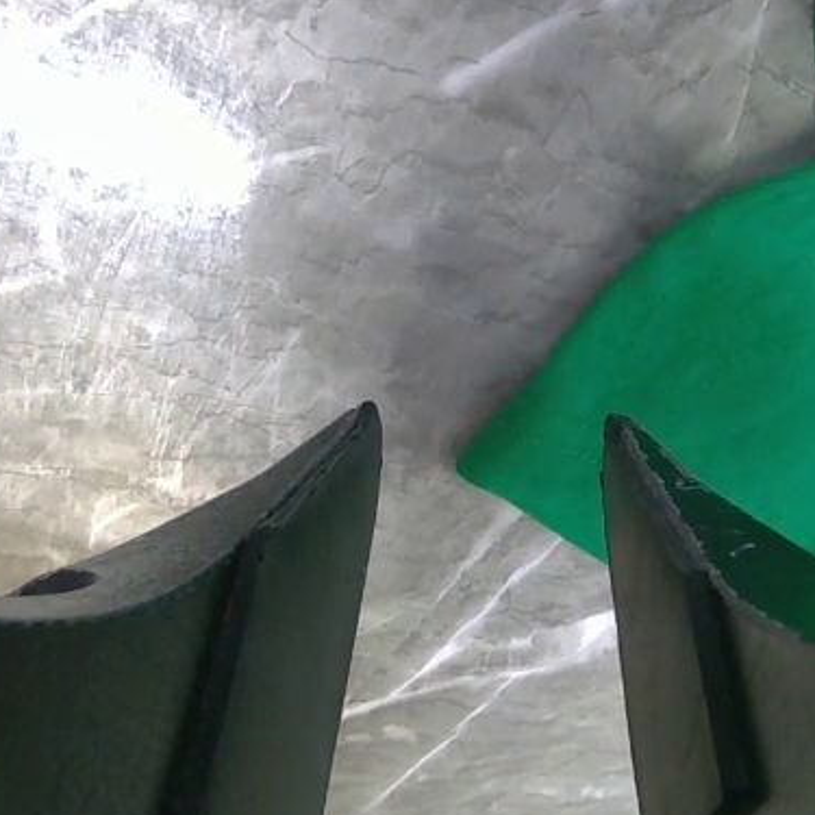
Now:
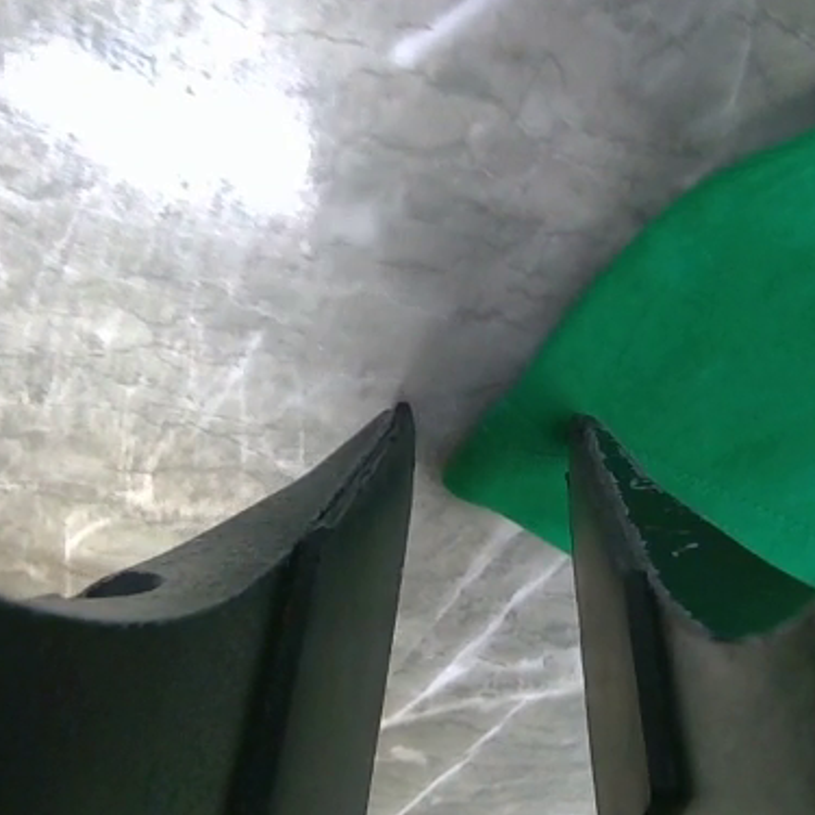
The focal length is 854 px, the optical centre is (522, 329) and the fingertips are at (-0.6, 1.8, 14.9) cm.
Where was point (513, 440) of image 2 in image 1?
[525, 432]
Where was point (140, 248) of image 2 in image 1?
[195, 248]
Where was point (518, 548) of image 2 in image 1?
[518, 532]
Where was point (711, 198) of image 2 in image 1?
[710, 219]
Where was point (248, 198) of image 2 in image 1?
[301, 206]
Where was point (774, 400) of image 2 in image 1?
[752, 397]
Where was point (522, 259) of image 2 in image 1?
[542, 268]
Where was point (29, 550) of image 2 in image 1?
[54, 535]
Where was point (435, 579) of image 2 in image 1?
[439, 561]
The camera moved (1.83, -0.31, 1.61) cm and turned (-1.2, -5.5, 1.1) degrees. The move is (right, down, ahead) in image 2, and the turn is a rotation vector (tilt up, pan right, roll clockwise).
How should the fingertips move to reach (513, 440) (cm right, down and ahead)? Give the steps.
Match in image 1: (525, 432)
Lens distortion: small
Corrected for the turn = (525, 432) rotated by (1.2, 5.5, -1.1) degrees = (609, 413)
Disparity in x = 609 - 513 = 96 px
Pixels from centre = 609 - 522 = 87 px
Depth = (focal length * move right - pixels from centre * move ahead) / disparity = (854 * 1.83 - 87 * 1.61) / 96 = (1562.82 - 140.07) / 96 = 1422.75 / 96 = 14.8 cm
Right of the camera = (x - centre x) * depth / focal length = (513 - 522) * 14.8 / 854 = -0.2 cm
Down from the camera = (y - centre y) * depth / focal length = (440 - 329) * 14.8 / 854 = 1.9 cm
From the fingertips = (right, down, depth) - fingertips = (-0.2, 1.9, 14.8) - (-0.6, 1.8, 14.9) = (0.4, 0.1, -0.1) cm
Would the fingertips close on that exact spot? yes
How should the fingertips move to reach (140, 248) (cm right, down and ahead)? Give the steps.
Match in image 1: (195, 248)
Lens distortion: small
Corrected for the turn = (195, 248) rotated by (1.2, 5.5, -1.1) degrees = (284, 238)
Disparity in x = 284 - 140 = 144 px
Pixels from centre = 284 - 522 = -238 px
Depth = (focal length * move right - pixels from centre * move ahead) / disparity = (854 * 1.83 - (-238) * 1.61) / 144 = (1562.82 - (-383.18)) / 144 = 1946 / 144 = 13.5 cm
Right of the camera = (x - centre x) * depth / focal length = (140 - 522) * 13.5 / 854 = -6.0 cm
Down from the camera = (y - centre y) * depth / focal length = (248 - 329) * 13.5 / 854 = -1.3 cm
From the fingertips = (right, down, depth) - fingertips = (-6.0, -1.3, 13.5) - (-0.6, 1.8, 14.9) = (-5.4, -3.1, -1.4) cm
Would the fingertips close on that exact spot? no
